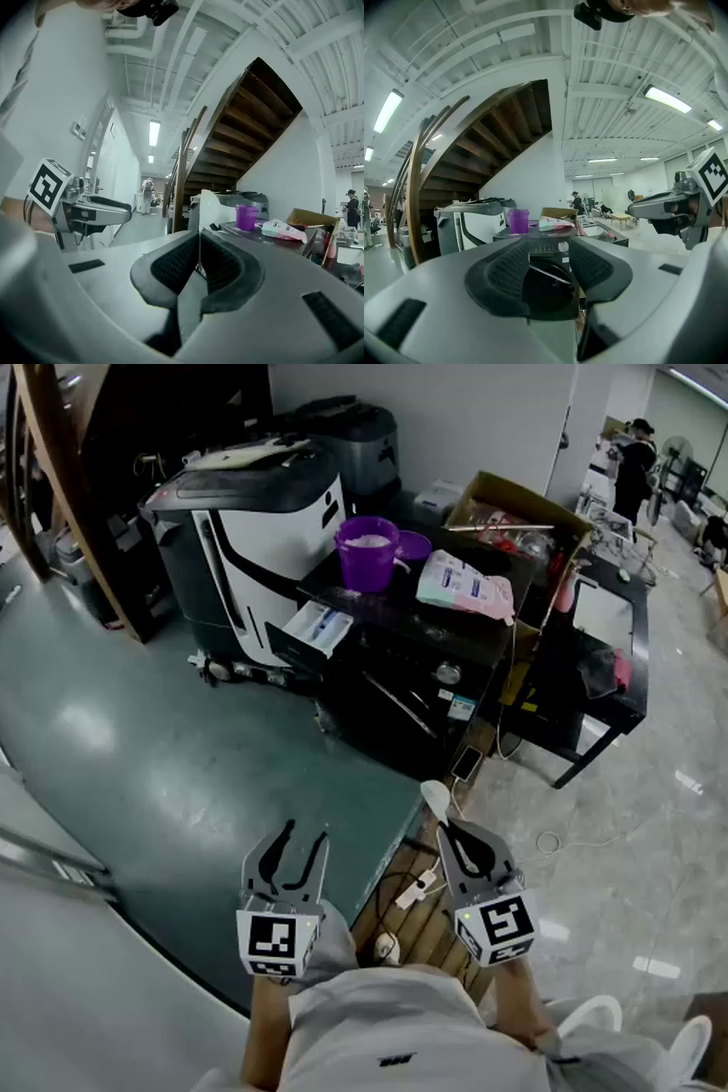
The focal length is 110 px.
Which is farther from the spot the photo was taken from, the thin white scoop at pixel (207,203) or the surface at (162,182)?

surface at (162,182)

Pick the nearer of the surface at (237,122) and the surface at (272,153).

surface at (237,122)

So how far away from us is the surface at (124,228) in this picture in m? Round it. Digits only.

2.7

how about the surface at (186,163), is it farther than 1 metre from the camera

Yes

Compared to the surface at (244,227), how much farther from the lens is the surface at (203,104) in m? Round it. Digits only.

0.7

